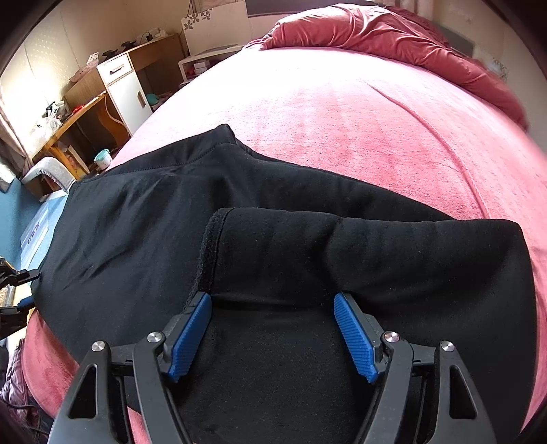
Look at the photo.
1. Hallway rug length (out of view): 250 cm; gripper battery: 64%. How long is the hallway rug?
250 cm
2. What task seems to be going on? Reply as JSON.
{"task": "folding or handling black fabric on a bed"}
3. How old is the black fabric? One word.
Unknown
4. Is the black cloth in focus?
Yes, the black cloth looks fairly sharp.
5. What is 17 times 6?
17 times 6 is 102.
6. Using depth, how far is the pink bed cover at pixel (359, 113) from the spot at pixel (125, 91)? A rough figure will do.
~56 inches
